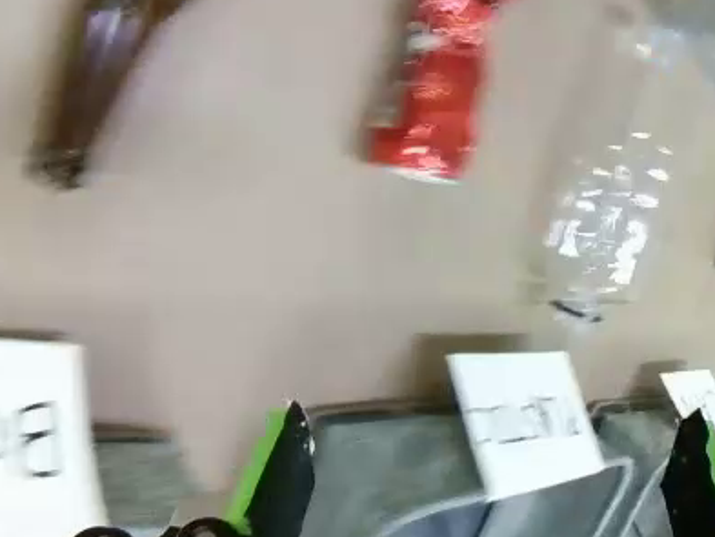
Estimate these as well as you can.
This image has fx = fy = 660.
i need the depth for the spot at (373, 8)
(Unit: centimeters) The range from the camera to the spot at (373, 8) is 33.3 centimeters.
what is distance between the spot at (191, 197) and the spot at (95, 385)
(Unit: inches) From the spot at (191, 197) to the spot at (95, 385) it is 4.3 inches.
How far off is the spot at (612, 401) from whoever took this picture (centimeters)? The camera sees the spot at (612, 401) at a depth of 64.8 centimeters.
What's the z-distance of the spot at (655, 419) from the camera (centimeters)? Seen from the camera, the spot at (655, 419) lies at a depth of 63.1 centimeters.
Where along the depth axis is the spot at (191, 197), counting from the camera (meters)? Relative to the camera, the spot at (191, 197) sits at a depth of 0.317 meters.
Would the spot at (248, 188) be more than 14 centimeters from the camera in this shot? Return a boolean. true
